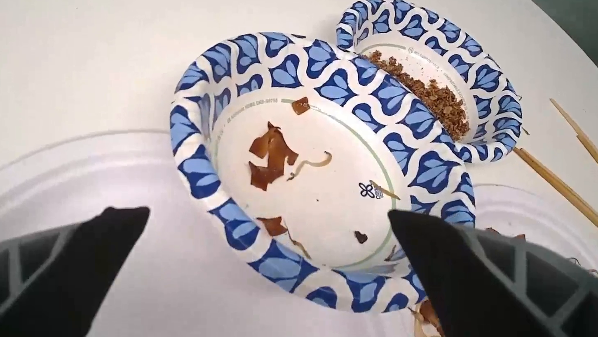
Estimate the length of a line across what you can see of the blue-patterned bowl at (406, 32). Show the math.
True span: about 17.8 cm
Edges: (358, 1), (516, 141)
Span in the image = sqrt((516 - 358)^2 + (141 - 1)^2) = 211 px
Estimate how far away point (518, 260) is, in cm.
7.4
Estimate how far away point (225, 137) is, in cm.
24.9
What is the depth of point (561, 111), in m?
0.426
